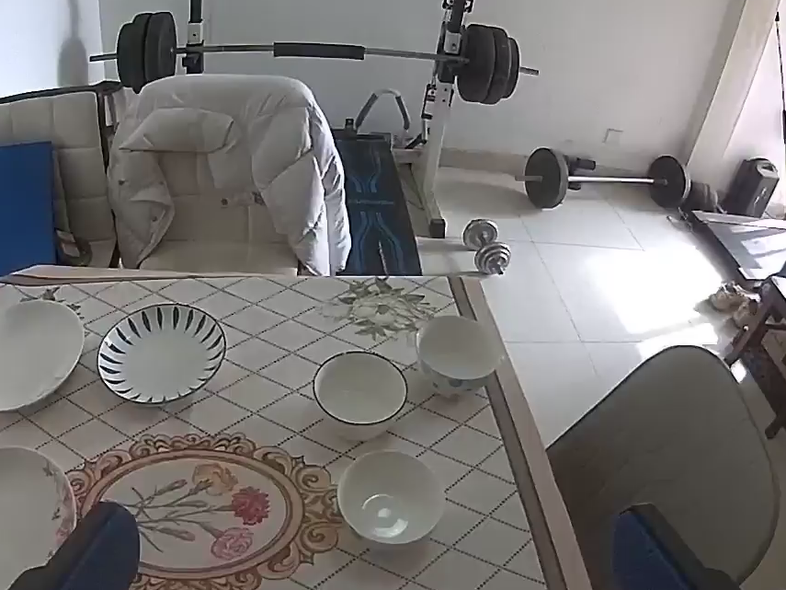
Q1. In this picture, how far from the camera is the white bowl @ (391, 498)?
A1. 62.0 cm

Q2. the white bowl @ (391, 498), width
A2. 11.5 cm

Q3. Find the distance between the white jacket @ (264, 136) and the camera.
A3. 122.5 cm

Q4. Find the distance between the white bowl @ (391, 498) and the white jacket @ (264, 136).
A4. 92.8 cm

